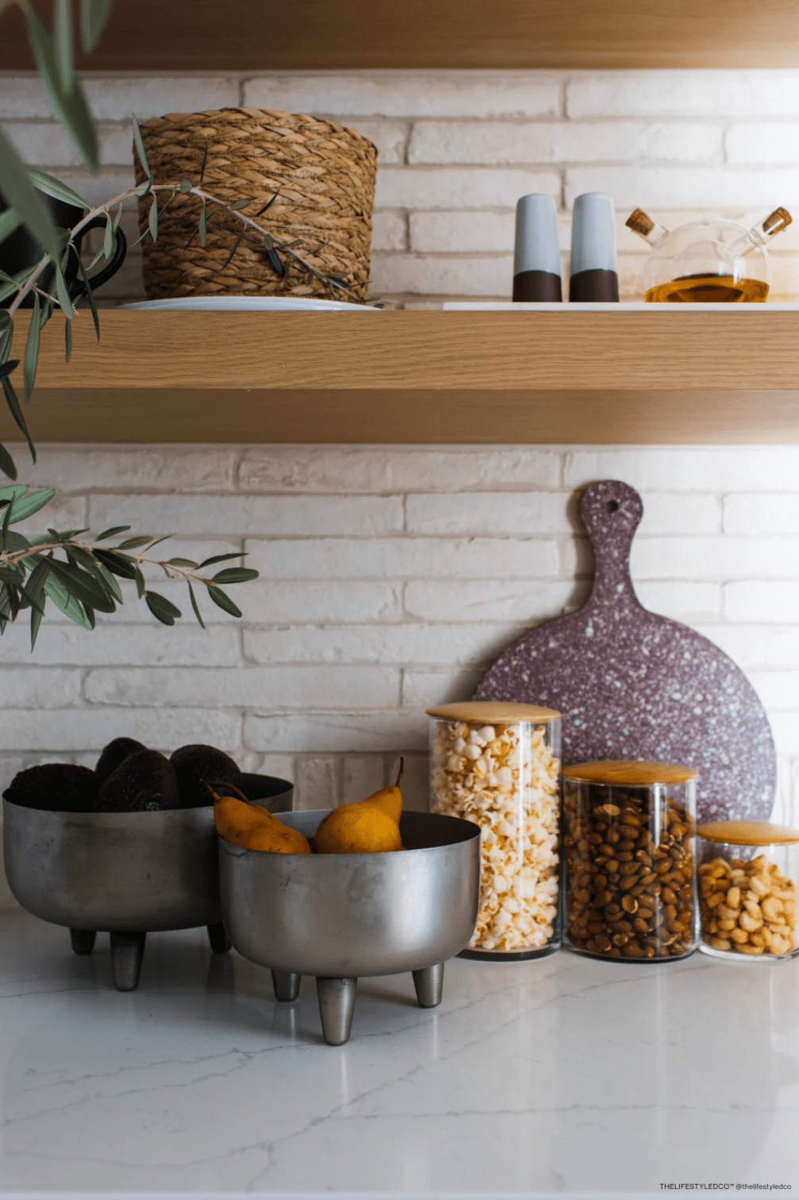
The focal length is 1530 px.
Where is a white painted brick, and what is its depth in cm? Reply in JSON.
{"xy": [409, 93], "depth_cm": 123.9}
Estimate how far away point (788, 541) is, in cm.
123.3
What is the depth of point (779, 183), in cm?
123.0
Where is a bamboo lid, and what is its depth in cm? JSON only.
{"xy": [630, 772], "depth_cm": 109.9}
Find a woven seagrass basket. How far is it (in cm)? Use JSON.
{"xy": [257, 175], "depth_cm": 106.0}
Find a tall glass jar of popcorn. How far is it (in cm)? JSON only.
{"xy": [507, 814], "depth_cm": 108.7}
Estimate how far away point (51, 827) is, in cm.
102.3
